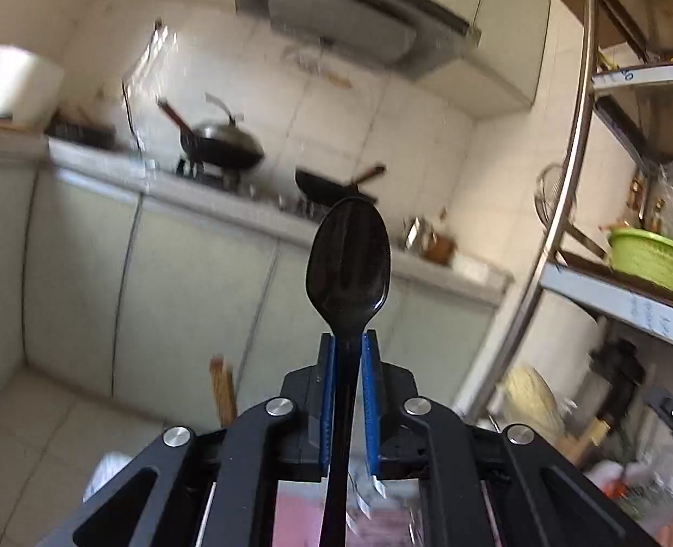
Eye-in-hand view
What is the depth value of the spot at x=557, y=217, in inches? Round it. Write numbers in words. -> nineteen inches
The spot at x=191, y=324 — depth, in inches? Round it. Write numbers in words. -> thirty-three inches
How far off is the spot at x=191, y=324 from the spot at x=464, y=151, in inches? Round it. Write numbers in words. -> fifty-six inches
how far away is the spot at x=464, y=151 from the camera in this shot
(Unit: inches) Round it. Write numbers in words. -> fifty-nine inches
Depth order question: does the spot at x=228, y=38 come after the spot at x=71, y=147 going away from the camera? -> yes
